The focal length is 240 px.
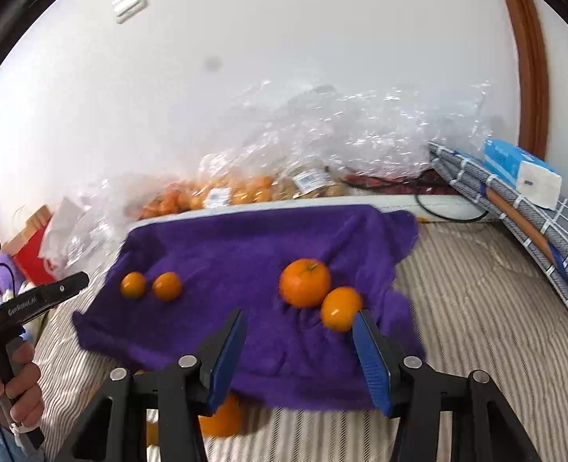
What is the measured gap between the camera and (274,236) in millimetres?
299

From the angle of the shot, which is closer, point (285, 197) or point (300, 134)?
point (285, 197)

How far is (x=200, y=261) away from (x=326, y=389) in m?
0.229

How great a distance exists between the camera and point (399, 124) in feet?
1.056

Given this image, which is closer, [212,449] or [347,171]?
[212,449]

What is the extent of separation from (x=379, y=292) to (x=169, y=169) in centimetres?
49.1

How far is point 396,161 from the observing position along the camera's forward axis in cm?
29.9

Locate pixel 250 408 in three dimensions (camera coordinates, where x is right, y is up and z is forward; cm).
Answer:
(-2.7, -12.9, 14.4)

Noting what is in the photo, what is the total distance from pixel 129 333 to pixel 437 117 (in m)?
0.538

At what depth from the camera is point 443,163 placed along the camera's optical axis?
266 mm

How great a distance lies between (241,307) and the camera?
0.730 feet

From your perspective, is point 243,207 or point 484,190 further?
point 243,207

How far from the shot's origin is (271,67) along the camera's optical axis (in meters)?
0.363

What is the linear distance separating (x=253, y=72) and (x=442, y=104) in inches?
13.34

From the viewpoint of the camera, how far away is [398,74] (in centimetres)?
33.1

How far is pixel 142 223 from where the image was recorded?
0.370 metres

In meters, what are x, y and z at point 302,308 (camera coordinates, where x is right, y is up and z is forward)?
(0.015, -0.065, 0.200)

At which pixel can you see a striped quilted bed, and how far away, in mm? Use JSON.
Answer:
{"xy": [472, 300], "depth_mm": 171}
